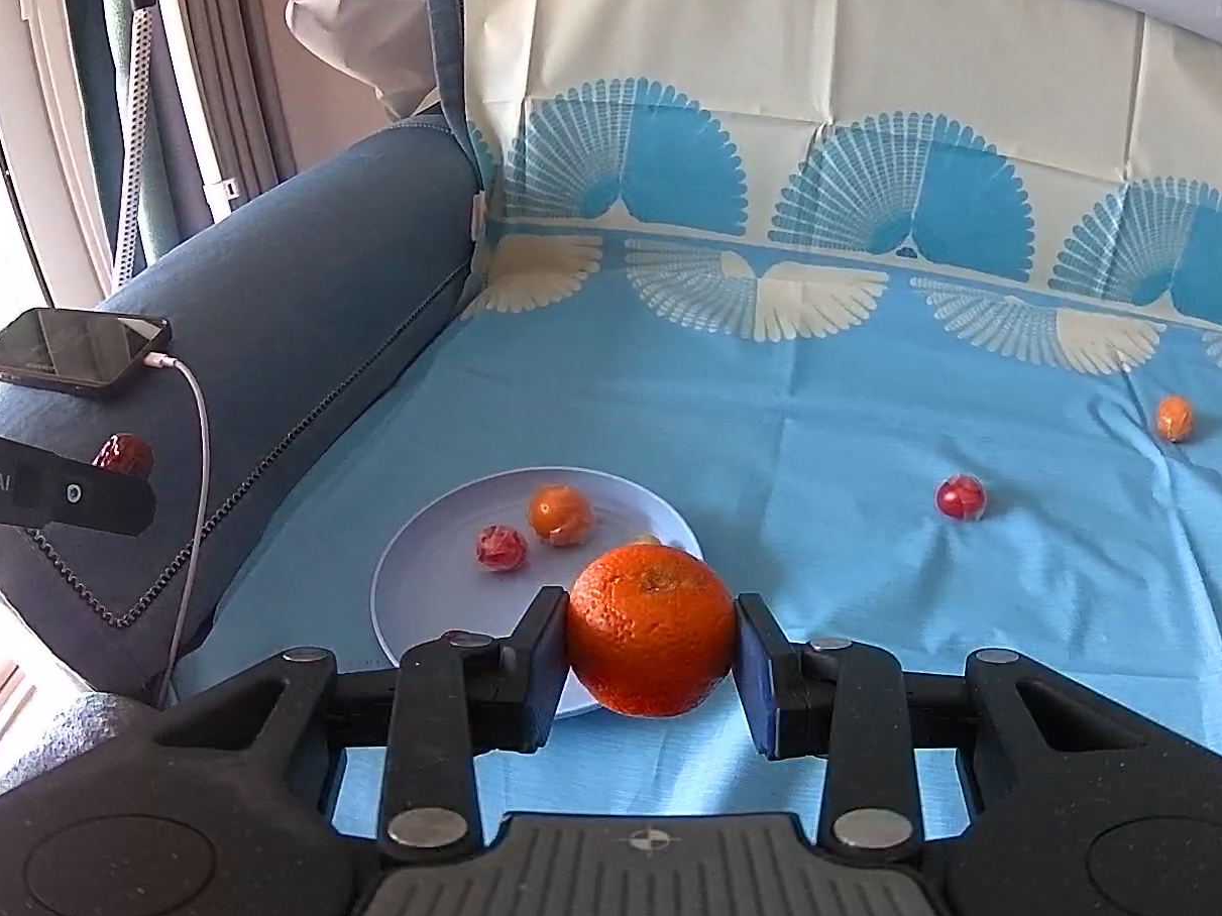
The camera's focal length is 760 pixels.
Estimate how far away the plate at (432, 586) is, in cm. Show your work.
True size ≈ 19.4 cm
Edges: (371, 604), (652, 493)
Size in the image = √((652 - 371)² + (604 - 493)²) = 302 px
Distance = focal length × true size / size in the image = 760 × 19.4 / 302 = 48.8 cm
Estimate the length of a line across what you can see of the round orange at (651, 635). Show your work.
True size ≈ 3.2 cm
Edges: (651, 544), (651, 716)
Size in the image = 716 - 544 = 172 px
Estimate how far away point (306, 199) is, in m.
0.62
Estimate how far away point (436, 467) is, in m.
0.55
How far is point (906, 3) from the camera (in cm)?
62.8
